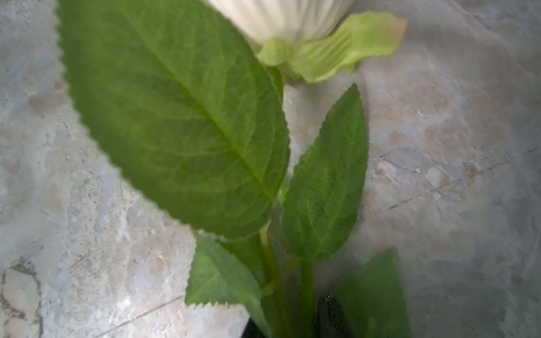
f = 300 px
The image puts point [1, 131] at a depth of 12.4cm.
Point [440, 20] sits 10.0cm from the camera.
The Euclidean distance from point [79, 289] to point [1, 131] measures 6.6cm.
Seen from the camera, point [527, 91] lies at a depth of 9.4cm.
